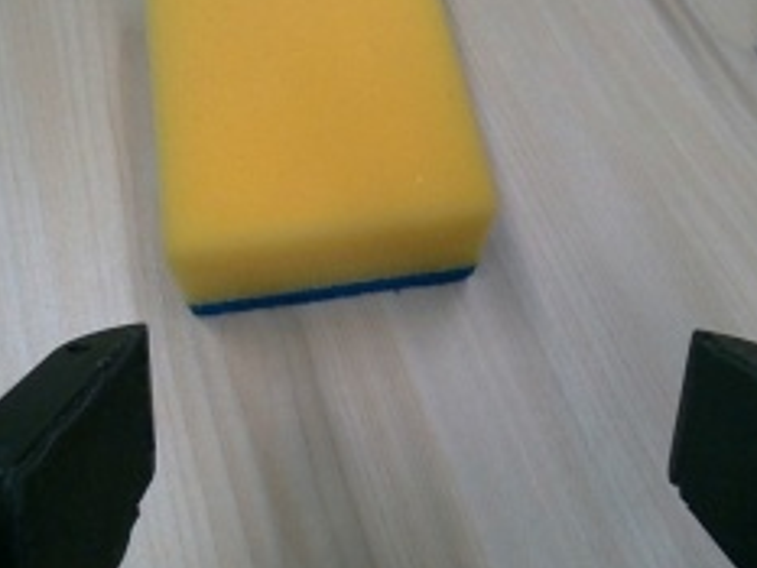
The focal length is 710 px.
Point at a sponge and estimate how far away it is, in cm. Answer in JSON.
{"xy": [307, 102], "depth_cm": 15.3}
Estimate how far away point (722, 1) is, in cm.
20.8
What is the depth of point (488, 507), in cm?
15.4
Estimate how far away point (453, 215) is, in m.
0.146
